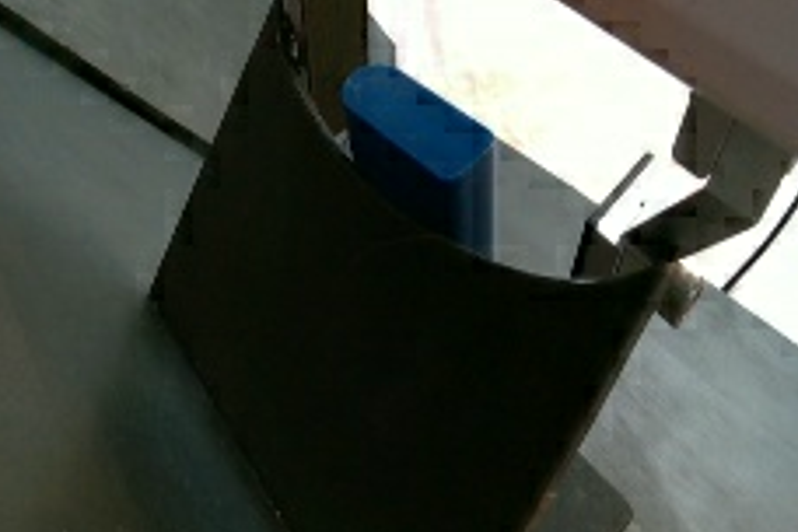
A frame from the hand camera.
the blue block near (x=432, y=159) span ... 3.8 cm
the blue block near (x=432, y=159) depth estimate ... 11.2 cm
